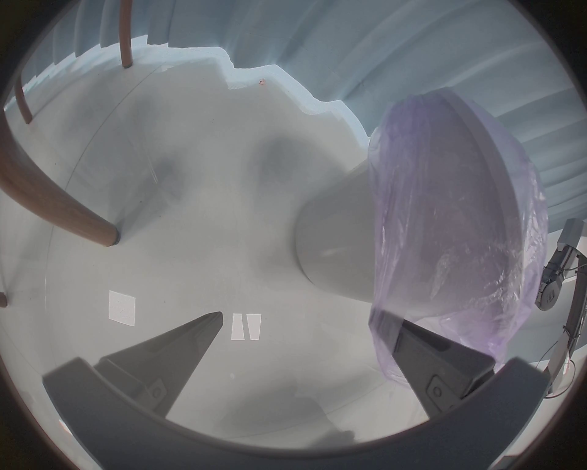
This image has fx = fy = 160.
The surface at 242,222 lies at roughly 8.5 in from the camera.
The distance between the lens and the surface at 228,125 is 9.1 in.
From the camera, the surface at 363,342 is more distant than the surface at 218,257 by 3.5 in.
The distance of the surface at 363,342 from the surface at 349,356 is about 1.8 in.
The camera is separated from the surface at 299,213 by 10.4 in.
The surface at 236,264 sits 7.9 in from the camera.
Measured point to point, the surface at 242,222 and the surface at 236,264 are 2.3 in apart.
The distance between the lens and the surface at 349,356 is 10.1 in.
